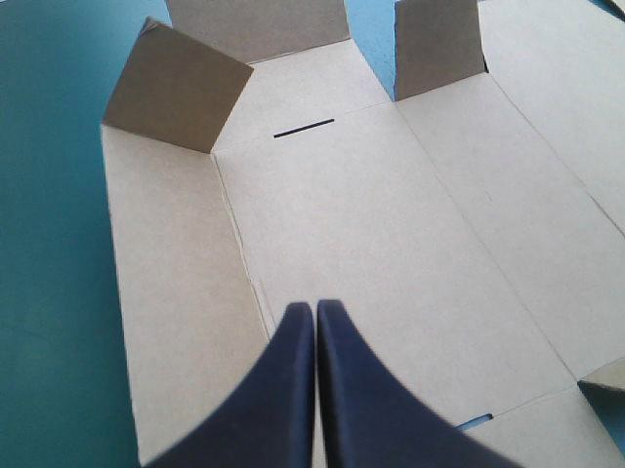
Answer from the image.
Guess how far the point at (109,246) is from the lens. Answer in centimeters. 39.0 centimeters
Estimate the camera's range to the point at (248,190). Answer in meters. 0.416 meters
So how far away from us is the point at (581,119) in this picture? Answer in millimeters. 448 millimeters
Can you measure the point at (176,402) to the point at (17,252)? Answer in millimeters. 229 millimeters
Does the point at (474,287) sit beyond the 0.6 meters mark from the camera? no
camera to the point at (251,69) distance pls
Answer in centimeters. 40.4 centimeters
